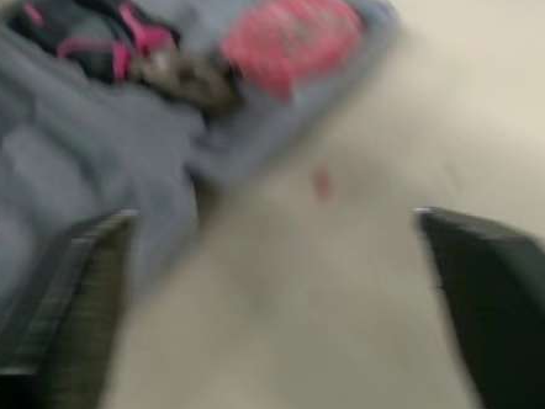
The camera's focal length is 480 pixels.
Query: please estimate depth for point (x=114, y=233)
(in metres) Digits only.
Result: 0.085
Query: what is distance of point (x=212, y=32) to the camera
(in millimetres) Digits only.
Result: 236
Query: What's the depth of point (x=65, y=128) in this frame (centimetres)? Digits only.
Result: 20.4
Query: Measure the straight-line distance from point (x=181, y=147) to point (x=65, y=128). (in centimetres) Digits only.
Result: 5.9
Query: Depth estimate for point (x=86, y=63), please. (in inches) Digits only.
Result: 9.0
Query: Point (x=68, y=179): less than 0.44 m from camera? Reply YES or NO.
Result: YES
